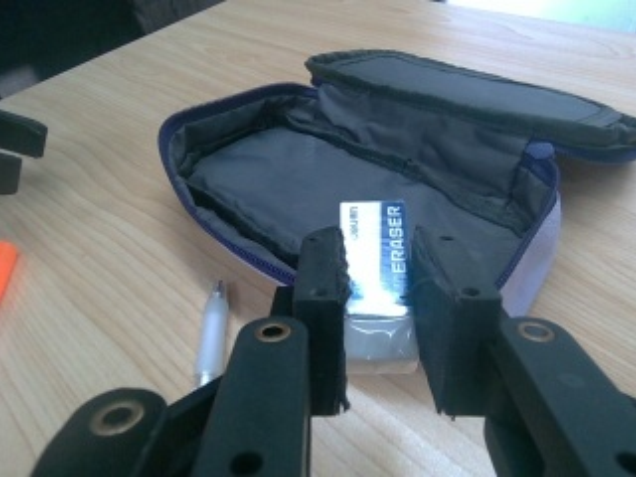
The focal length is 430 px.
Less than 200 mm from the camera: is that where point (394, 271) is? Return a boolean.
True
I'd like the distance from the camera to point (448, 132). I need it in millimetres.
Roughly 244 mm from the viewpoint.
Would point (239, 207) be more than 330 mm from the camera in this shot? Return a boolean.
False
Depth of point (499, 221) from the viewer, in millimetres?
Looks like 217 mm.
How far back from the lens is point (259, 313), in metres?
It's 0.212 m away.
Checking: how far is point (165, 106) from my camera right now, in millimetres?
Maybe 376 mm.
